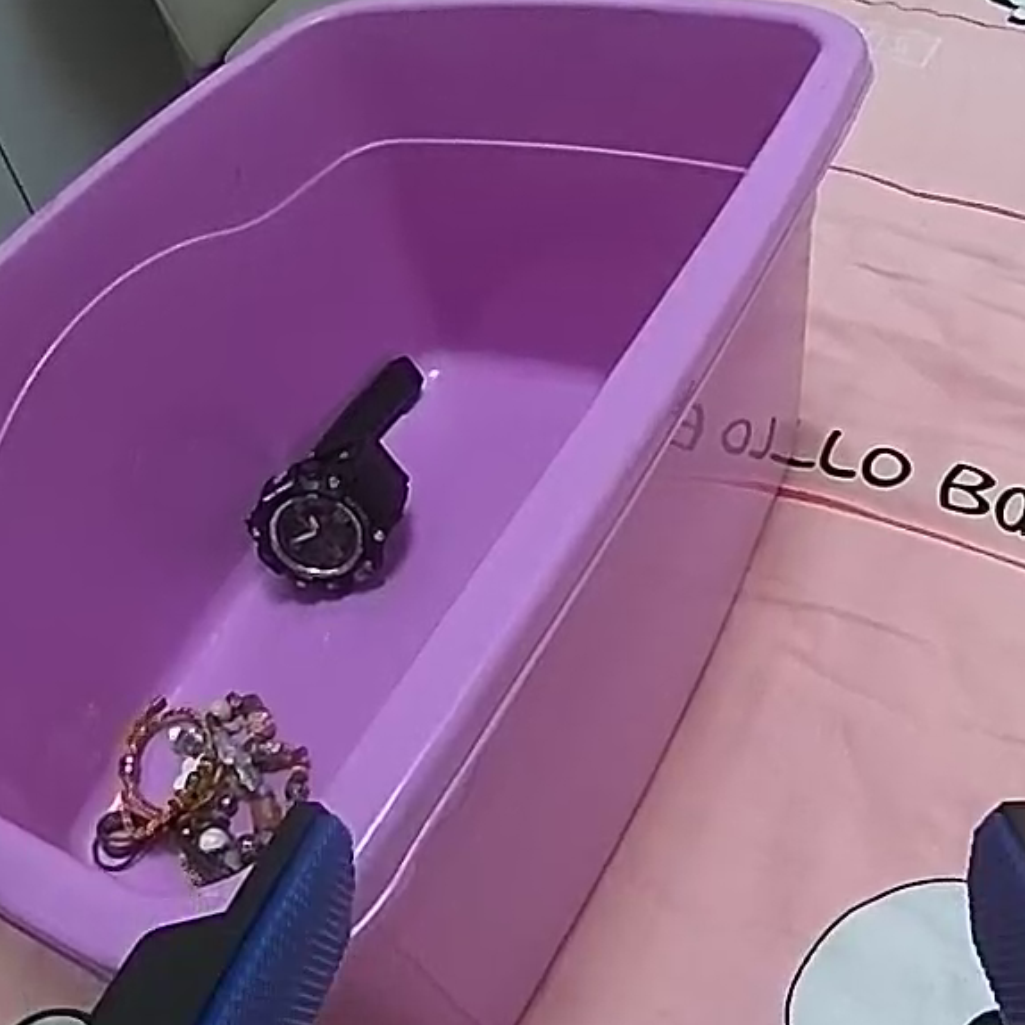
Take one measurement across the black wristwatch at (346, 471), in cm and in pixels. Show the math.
True size: about 4.8 cm
Edges: (316, 441), (401, 526)
Size in pixels = sqrt((401 - 316)^2 + (526 - 441)^2) = 120 px
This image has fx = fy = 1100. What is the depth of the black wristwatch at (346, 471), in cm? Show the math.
Distance = focal length * true size / size in pixels = 1100 * 4.8 / 120 = 44.0 cm
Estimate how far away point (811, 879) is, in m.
0.339
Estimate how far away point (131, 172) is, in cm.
34.4
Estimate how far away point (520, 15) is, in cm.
38.2
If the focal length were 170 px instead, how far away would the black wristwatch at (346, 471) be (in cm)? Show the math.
Distance = focal length * true size / size in pixels = 170 * 4.8 / 120 = 6.8 cm
